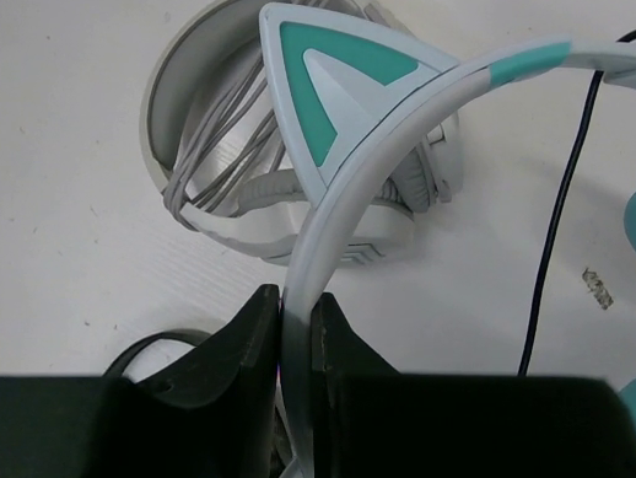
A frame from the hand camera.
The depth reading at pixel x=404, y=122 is 134 millimeters.
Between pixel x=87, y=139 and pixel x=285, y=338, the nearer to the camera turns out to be pixel x=285, y=338.
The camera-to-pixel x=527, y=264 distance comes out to 349 millimeters.
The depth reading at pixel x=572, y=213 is 345 millimeters.
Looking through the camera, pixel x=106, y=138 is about 393 millimeters away.
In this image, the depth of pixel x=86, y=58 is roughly 395 millimeters.
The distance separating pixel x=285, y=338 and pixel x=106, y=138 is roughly 328 millimeters.
